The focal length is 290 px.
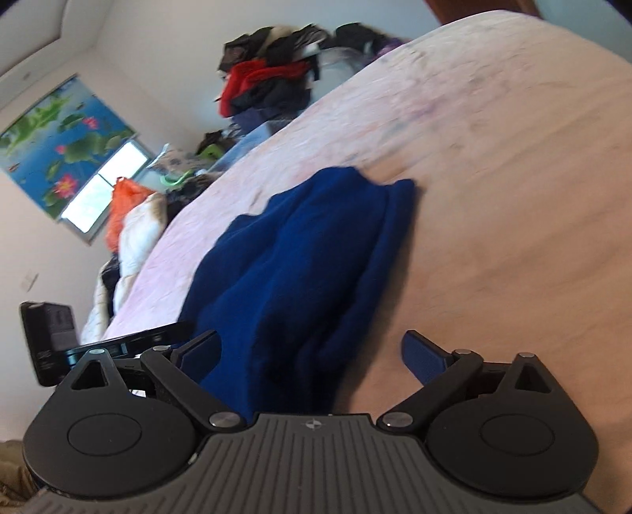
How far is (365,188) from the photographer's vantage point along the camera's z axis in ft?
0.730

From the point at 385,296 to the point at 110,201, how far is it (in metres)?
2.840

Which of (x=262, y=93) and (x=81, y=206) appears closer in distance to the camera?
(x=262, y=93)

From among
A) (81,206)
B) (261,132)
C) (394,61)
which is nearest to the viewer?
(394,61)

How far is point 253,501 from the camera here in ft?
0.113

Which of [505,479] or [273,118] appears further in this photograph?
[273,118]

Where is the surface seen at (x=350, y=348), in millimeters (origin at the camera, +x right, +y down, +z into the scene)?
(21, 47, 158)

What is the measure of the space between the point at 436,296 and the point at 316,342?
0.233 feet

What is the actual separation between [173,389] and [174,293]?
0.485 metres

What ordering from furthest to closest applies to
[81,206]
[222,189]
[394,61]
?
[81,206] > [222,189] > [394,61]

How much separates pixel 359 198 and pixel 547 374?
174mm

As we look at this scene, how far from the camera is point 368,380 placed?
14.6 cm

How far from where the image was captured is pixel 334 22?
5.503 ft

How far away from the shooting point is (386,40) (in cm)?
154.7

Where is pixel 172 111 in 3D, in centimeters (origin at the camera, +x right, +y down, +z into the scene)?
(-152.3, -166.6, 264.1)

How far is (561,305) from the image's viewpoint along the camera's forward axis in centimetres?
9.4

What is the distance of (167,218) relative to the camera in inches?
41.54

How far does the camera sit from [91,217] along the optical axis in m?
2.039

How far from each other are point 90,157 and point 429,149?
2936 mm

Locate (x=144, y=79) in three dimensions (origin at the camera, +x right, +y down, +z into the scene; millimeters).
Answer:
(-1809, -1994, 2329)

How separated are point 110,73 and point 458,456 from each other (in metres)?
3.768

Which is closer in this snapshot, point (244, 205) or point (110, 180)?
point (244, 205)

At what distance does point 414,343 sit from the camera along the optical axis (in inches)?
4.59
